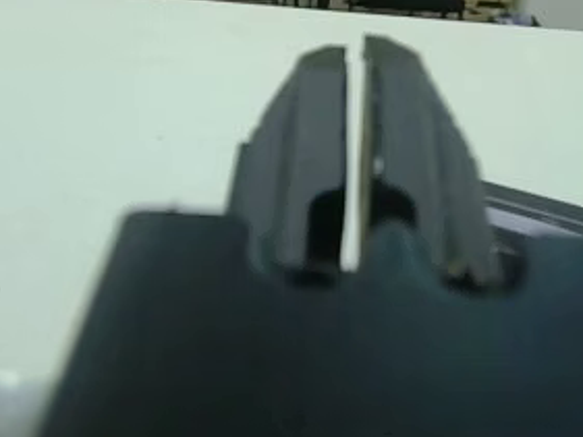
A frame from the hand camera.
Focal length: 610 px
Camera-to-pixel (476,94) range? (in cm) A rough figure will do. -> 44 cm
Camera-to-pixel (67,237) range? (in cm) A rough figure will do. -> 26 cm
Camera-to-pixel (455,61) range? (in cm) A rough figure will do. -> 50 cm
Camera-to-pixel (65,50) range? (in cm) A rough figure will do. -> 45 cm
